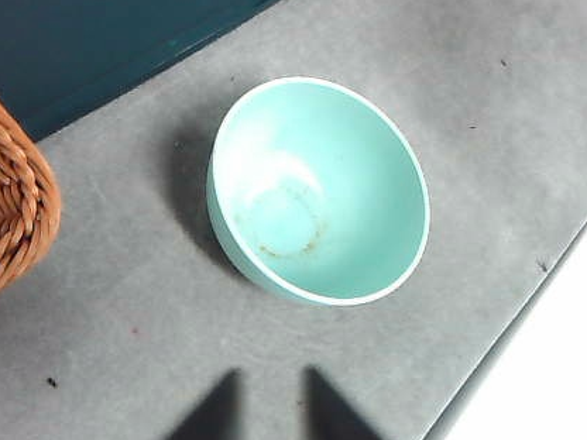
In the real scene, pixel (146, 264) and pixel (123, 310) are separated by 26 millimetres, point to point.
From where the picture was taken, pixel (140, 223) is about 326 millimetres away.
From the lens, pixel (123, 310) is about 307 millimetres away.
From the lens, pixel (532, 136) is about 482 millimetres away.
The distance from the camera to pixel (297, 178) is 380 millimetres.
